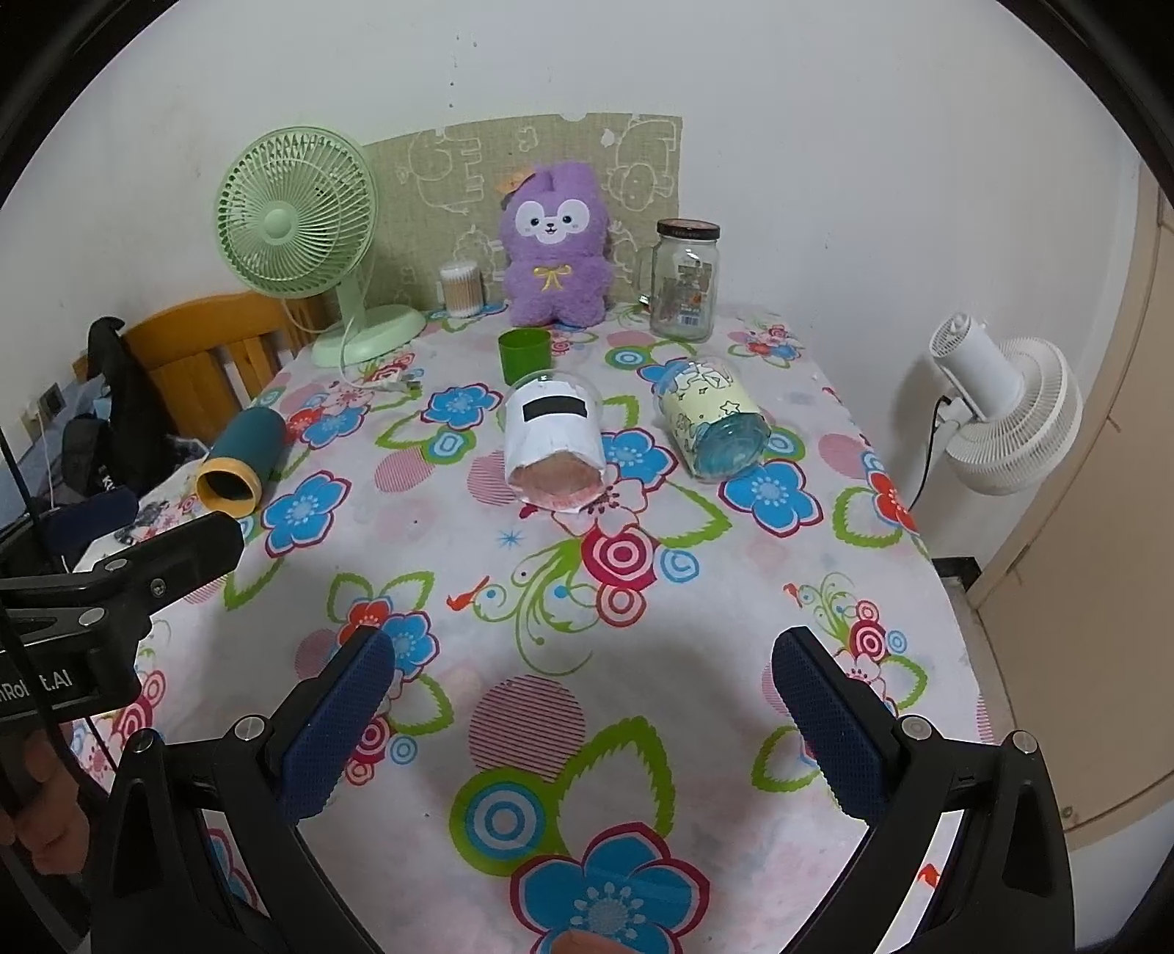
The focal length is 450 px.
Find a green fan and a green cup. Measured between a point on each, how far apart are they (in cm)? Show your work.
Green fan: at (295, 207), depth ~ 32.3 cm
Green cup: at (523, 349), depth ~ 39.9 cm
Gap across the image ~ 29.6 cm
Depth gap = 39.9 - 32.3 = 7.6 cm
Straight-line distance = sqrt(gap across the image**2 + depth gap**2) = sqrt(29.6**2 + 7.6**2) = 30.6 cm
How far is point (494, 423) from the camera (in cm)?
38.7
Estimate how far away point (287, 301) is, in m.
0.547
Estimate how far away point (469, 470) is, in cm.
34.1
